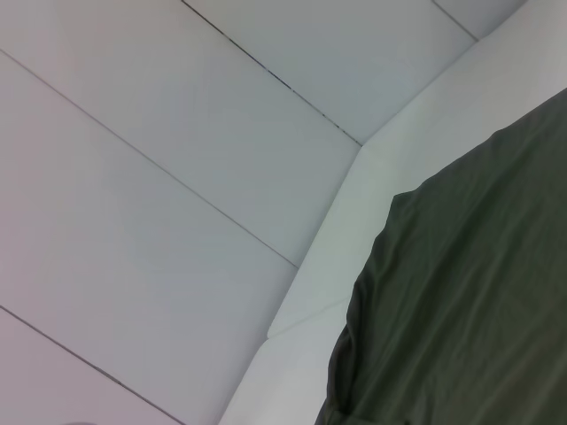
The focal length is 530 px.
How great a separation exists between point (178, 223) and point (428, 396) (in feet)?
2.292

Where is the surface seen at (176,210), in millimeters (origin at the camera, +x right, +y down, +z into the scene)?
(-221, -12, 1063)

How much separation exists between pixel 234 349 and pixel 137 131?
1.547 feet

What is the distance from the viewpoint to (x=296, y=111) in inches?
48.94

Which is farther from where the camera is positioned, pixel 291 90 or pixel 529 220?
pixel 291 90

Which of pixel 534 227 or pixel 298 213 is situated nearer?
pixel 534 227

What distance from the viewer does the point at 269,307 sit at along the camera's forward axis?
1078mm

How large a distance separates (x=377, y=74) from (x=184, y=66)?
16.31 inches

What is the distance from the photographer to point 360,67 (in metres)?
1.148

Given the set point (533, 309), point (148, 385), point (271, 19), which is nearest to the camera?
point (533, 309)

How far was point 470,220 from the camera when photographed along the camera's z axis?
575mm

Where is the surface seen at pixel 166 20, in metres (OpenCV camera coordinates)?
(-0.266, -0.425, 1.176)

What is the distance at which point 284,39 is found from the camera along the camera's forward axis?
3.785 ft

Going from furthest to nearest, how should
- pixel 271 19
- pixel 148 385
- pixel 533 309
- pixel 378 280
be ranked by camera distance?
pixel 271 19 → pixel 148 385 → pixel 378 280 → pixel 533 309

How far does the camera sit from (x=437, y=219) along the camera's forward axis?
0.658 metres

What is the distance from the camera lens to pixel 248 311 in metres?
1.058

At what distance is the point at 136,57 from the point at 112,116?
14.5 cm

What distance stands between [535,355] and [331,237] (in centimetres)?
67.7

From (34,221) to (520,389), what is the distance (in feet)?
2.779

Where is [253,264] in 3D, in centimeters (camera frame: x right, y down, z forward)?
(-7.1, 9.8, 109.4)

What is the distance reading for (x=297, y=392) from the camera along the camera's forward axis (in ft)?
2.363

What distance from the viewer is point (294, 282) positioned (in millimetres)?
1106

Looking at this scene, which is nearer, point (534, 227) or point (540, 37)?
point (534, 227)
